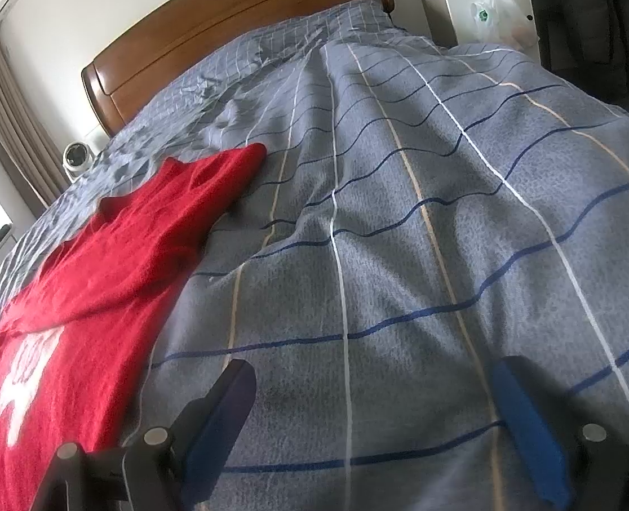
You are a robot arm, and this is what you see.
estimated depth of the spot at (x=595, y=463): 0.04 m.
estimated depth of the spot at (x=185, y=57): 1.47 m.
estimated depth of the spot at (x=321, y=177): 0.21 m.
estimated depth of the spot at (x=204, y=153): 0.39 m.
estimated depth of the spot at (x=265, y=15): 1.35 m.
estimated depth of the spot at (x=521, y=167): 0.14 m.
